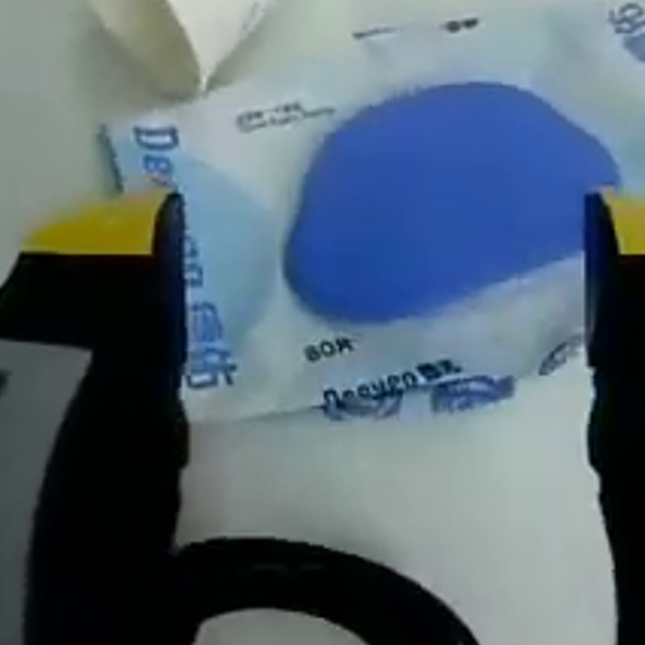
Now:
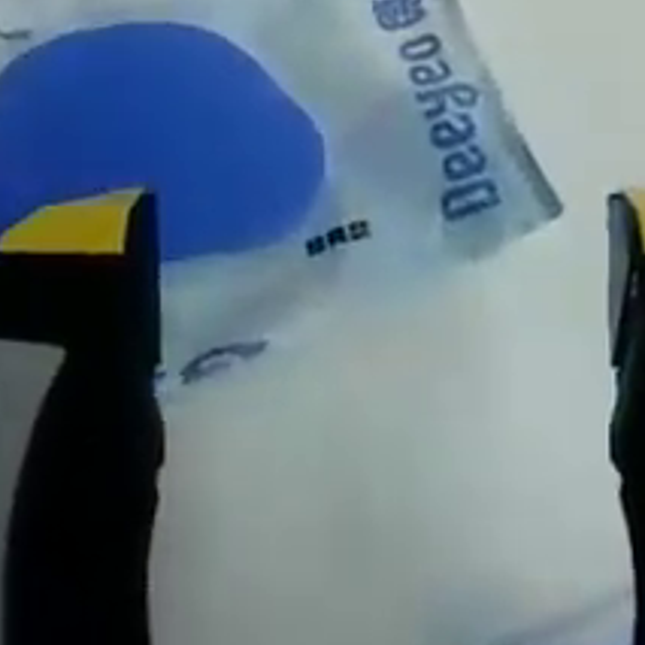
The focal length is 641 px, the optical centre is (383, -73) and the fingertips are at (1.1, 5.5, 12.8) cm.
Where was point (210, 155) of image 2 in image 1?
[522, 189]
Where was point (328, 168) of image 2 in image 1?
[623, 180]
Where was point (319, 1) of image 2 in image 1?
[582, 47]
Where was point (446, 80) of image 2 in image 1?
out of view
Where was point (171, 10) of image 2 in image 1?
[464, 71]
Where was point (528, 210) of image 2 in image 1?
out of view
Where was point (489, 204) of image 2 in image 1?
out of view
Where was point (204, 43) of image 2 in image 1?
[504, 96]
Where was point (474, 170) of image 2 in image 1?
out of view
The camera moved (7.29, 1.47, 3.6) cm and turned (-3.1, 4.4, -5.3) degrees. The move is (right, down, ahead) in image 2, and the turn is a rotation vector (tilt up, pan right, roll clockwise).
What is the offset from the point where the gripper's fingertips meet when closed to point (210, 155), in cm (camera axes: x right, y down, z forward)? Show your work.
In image 1: (522, 189)
Lens distortion: too large to triangulate
Depth by eye ~ 16.2 cm
Right of the camera ~ -4.7 cm
Down from the camera ~ 6.2 cm
Offset = (right, down, depth) - fingertips = (-4.7, 6.2, 16.2) - (1.1, 5.5, 12.8) = (-5.8, 0.7, 3.4) cm
If I closed now, would that point be between the fingertips? no
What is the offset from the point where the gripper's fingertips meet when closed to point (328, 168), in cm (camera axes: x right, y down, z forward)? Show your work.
In image 1: (623, 180)
Lens distortion: too large to triangulate
Depth by eye ~ 16.6 cm
Right of the camera ~ -1.5 cm
Down from the camera ~ 6.6 cm
Offset = (right, down, depth) - fingertips = (-1.5, 6.6, 16.6) - (1.1, 5.5, 12.8) = (-2.6, 1.1, 3.8) cm
If I closed now, would that point be between the fingertips? no
